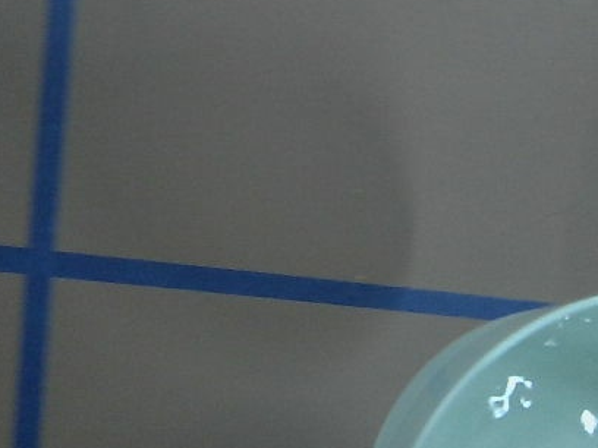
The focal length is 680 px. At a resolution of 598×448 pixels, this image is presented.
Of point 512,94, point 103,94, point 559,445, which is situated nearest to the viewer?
point 559,445

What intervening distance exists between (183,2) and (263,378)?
152 millimetres

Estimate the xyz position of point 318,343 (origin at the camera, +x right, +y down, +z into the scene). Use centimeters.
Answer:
(0.8, 4.8, 27.8)

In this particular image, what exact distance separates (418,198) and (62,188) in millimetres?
141

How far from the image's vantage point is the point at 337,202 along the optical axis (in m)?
0.28

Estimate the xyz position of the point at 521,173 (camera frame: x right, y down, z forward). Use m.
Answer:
(0.094, -0.021, 0.285)

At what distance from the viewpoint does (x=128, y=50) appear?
0.859ft

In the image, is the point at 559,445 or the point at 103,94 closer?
the point at 559,445

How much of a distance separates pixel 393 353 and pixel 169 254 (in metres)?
0.10

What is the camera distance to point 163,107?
0.27m

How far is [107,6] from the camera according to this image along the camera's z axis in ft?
0.85

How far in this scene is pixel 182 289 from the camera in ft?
0.89

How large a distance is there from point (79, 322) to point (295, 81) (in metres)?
0.13

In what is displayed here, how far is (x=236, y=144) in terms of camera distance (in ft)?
0.88

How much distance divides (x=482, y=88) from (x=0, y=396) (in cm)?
22.5

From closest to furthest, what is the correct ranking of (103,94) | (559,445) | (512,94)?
(559,445) → (103,94) → (512,94)

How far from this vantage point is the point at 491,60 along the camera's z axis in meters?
0.28

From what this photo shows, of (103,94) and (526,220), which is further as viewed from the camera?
(526,220)

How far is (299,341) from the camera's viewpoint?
0.908 feet

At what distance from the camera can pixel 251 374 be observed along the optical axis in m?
0.28

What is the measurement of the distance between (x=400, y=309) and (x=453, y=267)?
0.03m

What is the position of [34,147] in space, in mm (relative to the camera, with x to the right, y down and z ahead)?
(-100, -29, 260)
